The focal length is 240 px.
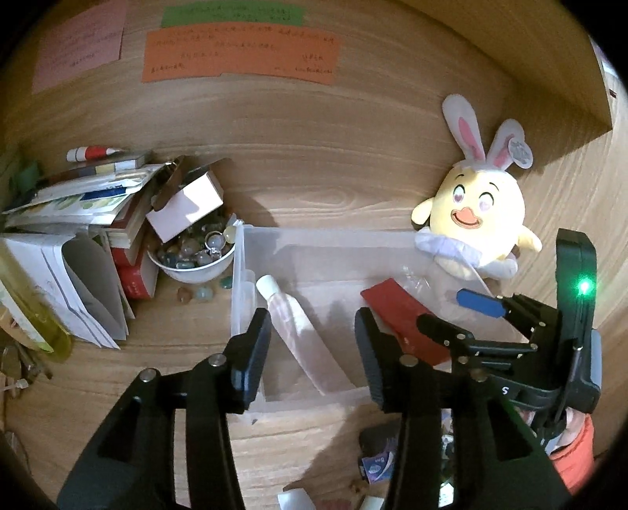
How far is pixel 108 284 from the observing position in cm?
15.4

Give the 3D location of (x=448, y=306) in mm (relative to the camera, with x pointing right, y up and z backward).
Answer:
(173, -68, -272)

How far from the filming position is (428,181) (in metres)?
0.350

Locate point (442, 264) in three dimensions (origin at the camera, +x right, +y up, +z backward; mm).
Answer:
(171, -14, -288)

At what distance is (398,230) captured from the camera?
1.325ft

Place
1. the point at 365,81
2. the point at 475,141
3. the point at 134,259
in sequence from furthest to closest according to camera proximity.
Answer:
the point at 475,141
the point at 365,81
the point at 134,259

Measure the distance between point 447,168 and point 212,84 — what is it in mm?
365

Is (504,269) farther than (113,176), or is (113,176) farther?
(504,269)

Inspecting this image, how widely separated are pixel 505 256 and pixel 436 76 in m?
0.268

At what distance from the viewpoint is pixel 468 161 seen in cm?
28.9

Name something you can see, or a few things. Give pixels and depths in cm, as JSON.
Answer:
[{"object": "white box", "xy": [185, 206], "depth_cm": 19.3}, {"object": "tube", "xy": [298, 326], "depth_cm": 21.8}, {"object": "pouch", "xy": [404, 326], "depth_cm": 23.5}]

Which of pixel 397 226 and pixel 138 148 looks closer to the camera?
pixel 138 148

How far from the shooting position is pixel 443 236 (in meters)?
0.282

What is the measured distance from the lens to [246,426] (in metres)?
0.153

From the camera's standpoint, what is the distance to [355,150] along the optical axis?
0.287 m

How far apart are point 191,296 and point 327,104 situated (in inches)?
10.34

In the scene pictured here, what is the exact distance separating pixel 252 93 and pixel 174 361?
10.87 inches

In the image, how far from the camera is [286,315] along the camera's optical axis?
225mm
